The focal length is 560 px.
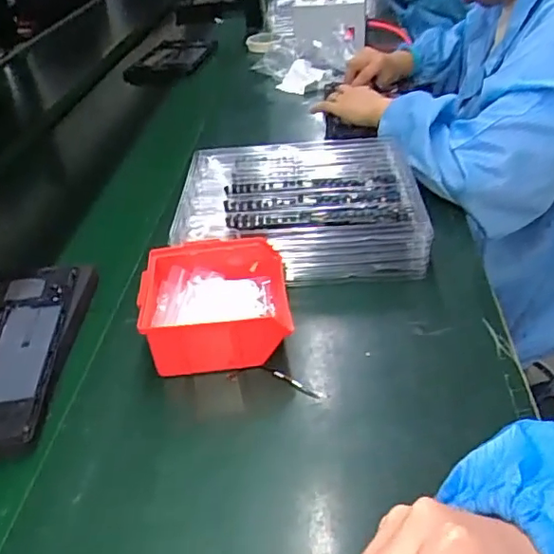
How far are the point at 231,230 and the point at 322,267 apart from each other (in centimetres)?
10.4

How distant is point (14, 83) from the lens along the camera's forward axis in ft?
4.40

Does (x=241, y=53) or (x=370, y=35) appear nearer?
(x=241, y=53)

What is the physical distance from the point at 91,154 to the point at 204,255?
3.243ft

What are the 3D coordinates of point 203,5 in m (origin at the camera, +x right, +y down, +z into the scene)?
(-0.206, -0.763, 1.586)

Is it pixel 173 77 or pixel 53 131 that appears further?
pixel 53 131

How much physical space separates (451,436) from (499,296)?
0.47 metres

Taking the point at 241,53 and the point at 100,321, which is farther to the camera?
the point at 241,53

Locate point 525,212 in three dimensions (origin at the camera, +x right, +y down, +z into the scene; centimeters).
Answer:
(31.6, -8.1, 71.9)

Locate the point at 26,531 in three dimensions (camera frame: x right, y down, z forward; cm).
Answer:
(-18.5, 18.8, 41.7)

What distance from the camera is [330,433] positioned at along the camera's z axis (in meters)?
0.46

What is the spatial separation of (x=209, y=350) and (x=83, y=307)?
0.598ft

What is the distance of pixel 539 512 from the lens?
278 millimetres

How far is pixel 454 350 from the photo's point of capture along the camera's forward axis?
1.721 feet

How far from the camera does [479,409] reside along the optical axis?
47.1 cm

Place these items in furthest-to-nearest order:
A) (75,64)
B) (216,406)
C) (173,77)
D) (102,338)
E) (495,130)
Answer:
(75,64), (173,77), (495,130), (102,338), (216,406)

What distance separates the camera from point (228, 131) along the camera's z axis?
3.323 feet

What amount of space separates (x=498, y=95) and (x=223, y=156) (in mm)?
351

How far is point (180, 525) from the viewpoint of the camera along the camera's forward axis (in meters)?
0.41

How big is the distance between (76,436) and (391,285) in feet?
1.12

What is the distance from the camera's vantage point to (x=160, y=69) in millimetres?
1208

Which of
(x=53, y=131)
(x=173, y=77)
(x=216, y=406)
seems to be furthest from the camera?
(x=53, y=131)

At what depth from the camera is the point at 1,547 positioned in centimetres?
40.7
